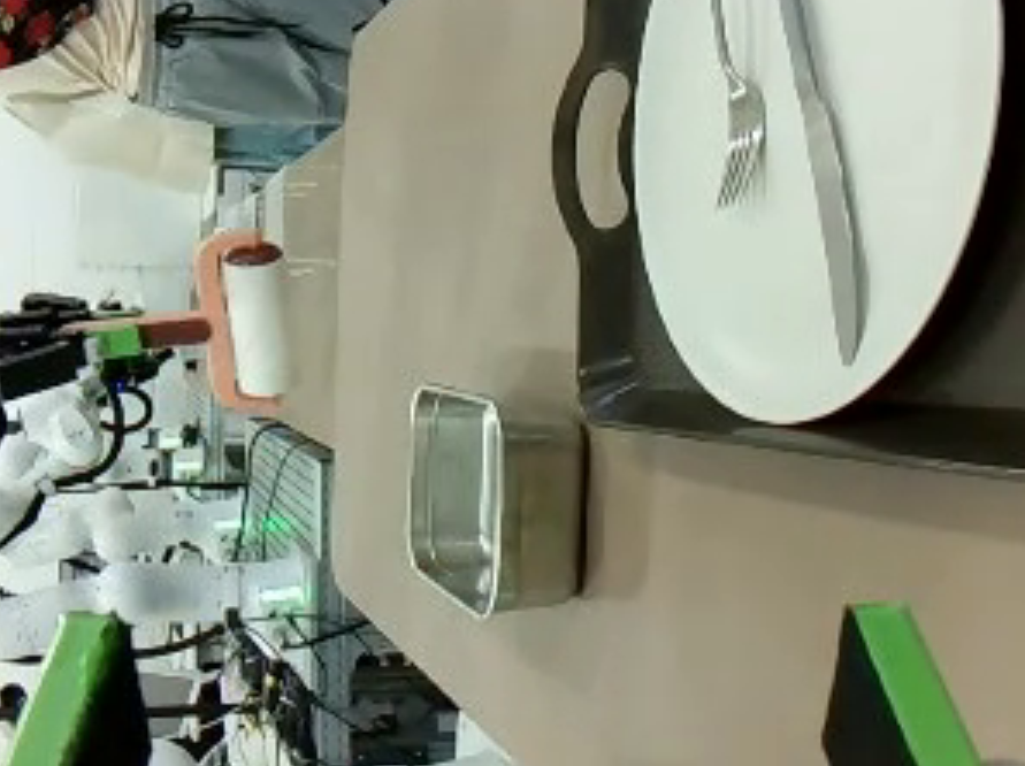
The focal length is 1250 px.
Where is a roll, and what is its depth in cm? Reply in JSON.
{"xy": [253, 274], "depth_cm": 84.4}
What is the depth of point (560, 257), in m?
0.756
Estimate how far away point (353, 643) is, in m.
2.212
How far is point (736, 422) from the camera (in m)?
0.521
